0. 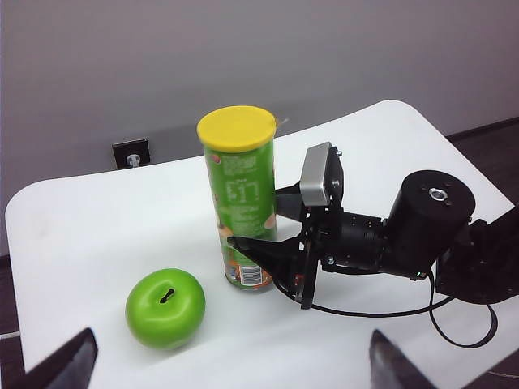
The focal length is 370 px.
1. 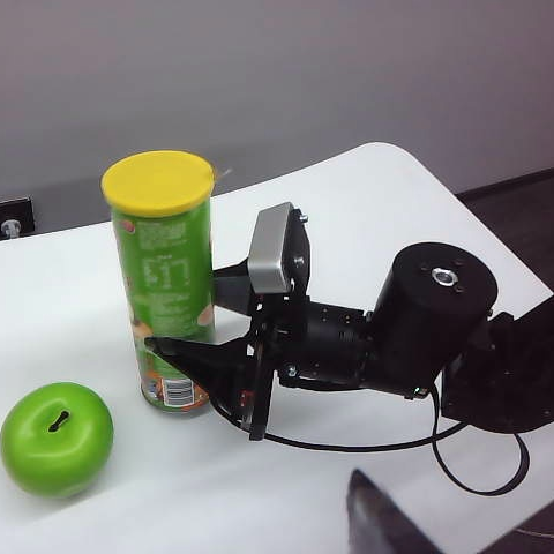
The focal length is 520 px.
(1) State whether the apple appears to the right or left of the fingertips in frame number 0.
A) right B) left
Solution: B)
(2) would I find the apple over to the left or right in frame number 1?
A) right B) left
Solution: B)
